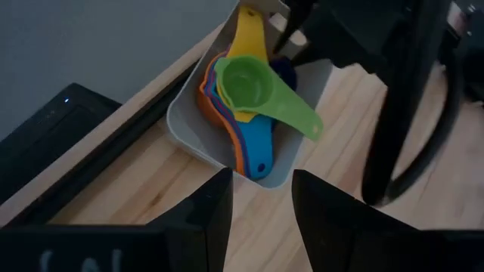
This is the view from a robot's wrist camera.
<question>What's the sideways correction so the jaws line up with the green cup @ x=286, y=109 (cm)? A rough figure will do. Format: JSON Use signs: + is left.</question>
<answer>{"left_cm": -3}</answer>
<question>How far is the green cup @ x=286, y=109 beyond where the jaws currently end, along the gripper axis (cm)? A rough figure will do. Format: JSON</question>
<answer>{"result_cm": 15}</answer>
